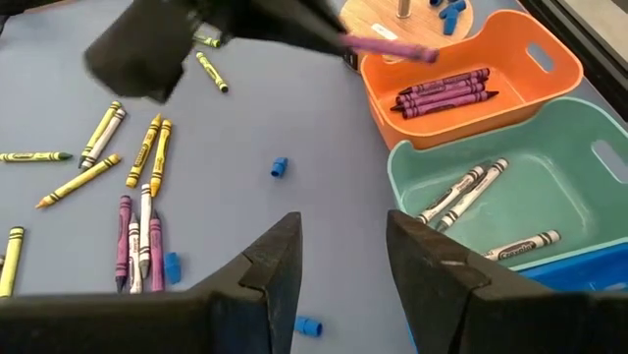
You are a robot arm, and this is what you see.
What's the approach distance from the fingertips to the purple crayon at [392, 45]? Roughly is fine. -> 10cm
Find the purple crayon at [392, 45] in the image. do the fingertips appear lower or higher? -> Lower
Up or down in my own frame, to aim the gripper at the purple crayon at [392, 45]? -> Up
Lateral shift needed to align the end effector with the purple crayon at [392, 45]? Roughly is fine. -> Right by 4cm
